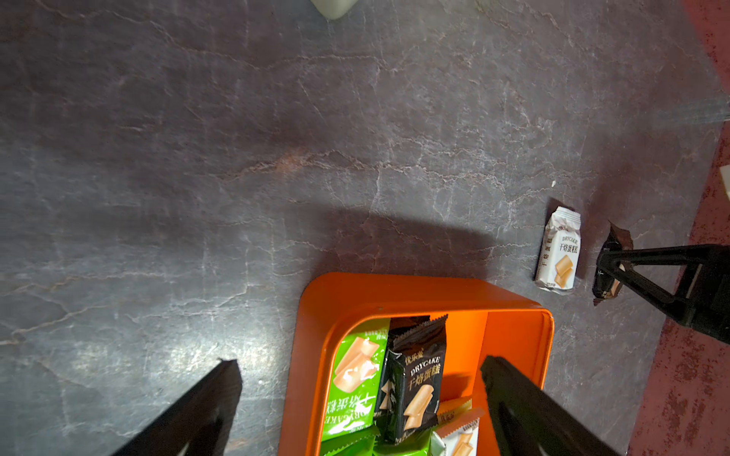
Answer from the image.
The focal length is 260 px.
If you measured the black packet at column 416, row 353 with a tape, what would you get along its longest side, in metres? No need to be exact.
It comes to about 0.08 m.
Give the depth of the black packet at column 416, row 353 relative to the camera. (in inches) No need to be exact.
Roughly 7 in.
